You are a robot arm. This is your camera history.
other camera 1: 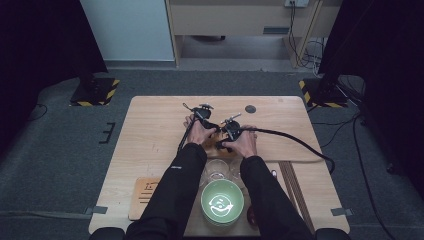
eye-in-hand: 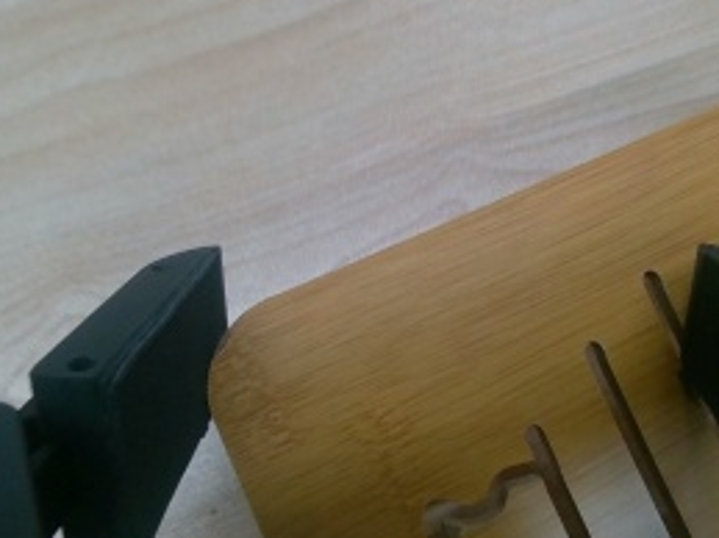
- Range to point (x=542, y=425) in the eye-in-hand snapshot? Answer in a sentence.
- I'd estimate 3.4 inches.
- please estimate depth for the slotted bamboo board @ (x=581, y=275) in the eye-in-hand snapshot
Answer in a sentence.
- It's roughly 3.6 inches from the lens.
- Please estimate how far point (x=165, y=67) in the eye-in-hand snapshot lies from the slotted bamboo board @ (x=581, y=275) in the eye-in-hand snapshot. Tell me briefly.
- Around 4.3 inches, point to point.
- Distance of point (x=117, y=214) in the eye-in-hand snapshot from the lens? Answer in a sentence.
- I'd estimate 5.3 inches.
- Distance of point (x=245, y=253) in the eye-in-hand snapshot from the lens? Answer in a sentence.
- It's about 5.3 inches away.
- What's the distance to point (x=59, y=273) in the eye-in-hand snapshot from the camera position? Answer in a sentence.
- It's roughly 5.2 inches from the lens.
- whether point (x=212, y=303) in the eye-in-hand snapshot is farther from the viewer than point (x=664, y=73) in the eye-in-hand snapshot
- Nope
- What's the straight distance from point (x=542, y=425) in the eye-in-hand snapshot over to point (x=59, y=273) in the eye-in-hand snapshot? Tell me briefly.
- Roughly 4.1 inches.
